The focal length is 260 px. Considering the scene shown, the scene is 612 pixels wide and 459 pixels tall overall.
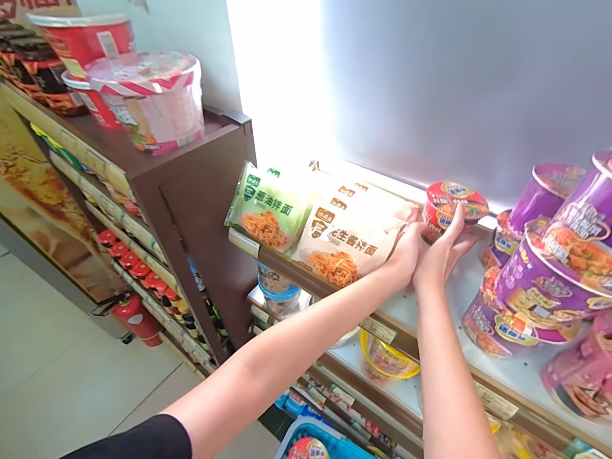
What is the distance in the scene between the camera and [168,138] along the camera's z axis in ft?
1.325

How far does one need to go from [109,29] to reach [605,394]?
0.797 meters

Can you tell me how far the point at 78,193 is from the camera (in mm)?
830

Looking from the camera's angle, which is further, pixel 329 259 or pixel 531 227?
pixel 329 259

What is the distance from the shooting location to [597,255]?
236mm

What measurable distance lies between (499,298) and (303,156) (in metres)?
0.532

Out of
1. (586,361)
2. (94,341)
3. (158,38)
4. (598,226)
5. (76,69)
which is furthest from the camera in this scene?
(94,341)

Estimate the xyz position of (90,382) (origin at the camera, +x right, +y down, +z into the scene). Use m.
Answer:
(-1.184, 0.840, 1.451)

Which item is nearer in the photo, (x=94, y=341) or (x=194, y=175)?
(x=194, y=175)

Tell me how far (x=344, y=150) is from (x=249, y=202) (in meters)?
0.273

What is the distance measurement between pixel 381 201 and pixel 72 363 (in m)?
1.836

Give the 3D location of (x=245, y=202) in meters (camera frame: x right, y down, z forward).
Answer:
(-0.115, -0.052, 0.502)

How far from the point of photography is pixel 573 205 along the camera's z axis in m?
0.247

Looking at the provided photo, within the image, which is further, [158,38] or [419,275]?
[158,38]

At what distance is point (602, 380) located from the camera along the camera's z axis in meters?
0.285

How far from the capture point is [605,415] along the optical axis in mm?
299

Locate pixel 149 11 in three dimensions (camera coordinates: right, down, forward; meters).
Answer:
(-0.316, -0.441, 0.534)

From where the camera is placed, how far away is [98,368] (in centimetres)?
145.3

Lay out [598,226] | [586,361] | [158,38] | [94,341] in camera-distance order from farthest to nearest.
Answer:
[94,341] > [158,38] > [586,361] > [598,226]

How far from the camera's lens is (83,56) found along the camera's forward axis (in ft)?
1.310

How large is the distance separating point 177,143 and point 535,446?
75.0cm

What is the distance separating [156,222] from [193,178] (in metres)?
0.091

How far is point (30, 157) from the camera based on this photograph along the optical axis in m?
0.839
